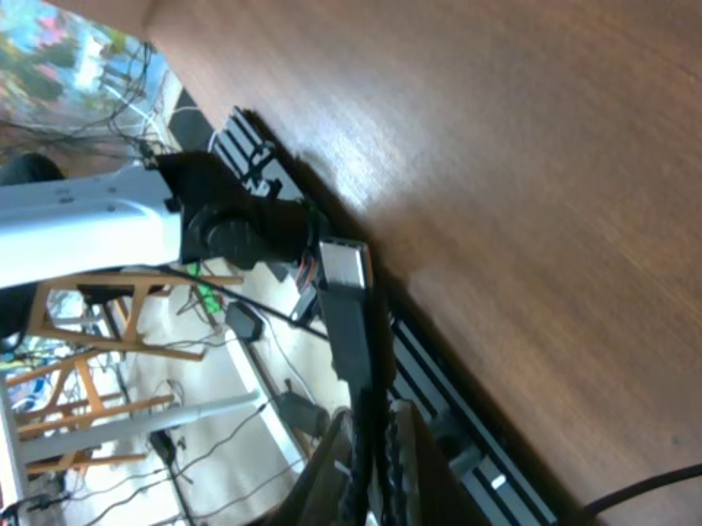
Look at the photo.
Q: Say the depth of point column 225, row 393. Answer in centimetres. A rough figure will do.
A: 215
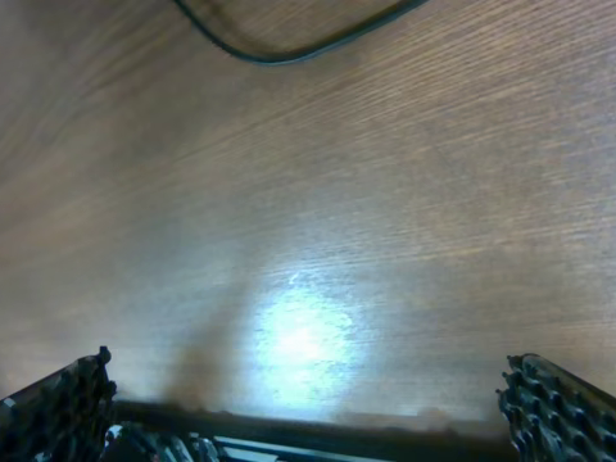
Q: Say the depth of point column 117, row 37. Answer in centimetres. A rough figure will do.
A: 29
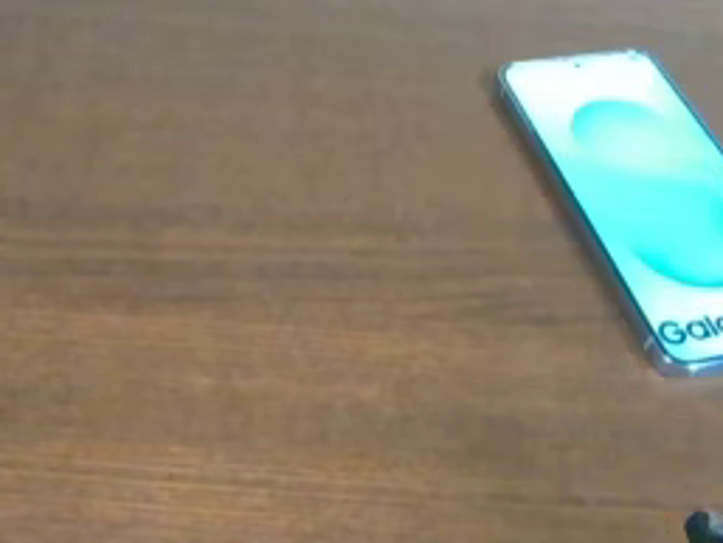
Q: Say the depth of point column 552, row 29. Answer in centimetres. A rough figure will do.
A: 41
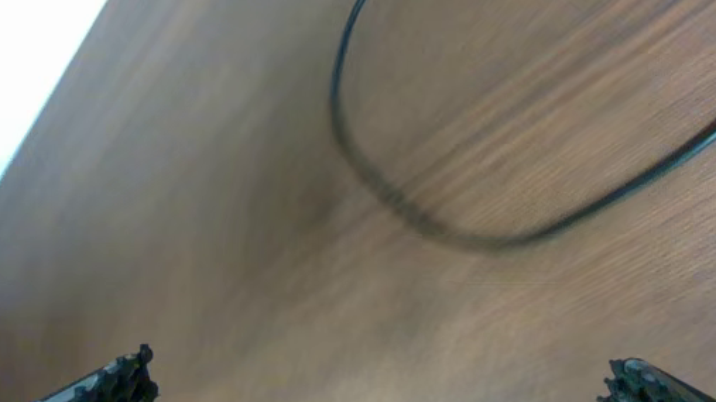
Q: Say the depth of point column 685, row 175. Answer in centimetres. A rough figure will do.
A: 20
